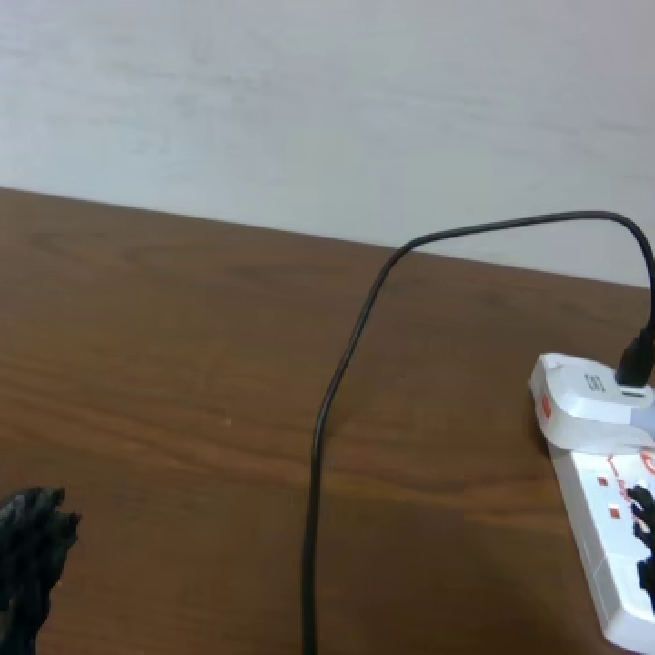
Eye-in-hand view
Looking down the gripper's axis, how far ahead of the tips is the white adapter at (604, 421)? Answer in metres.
0.198 m.
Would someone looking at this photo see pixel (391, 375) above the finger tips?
Yes.
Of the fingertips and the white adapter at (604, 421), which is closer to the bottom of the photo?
The fingertips.
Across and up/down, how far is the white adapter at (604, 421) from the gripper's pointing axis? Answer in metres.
Right: 0.141 m / down: 0.109 m.
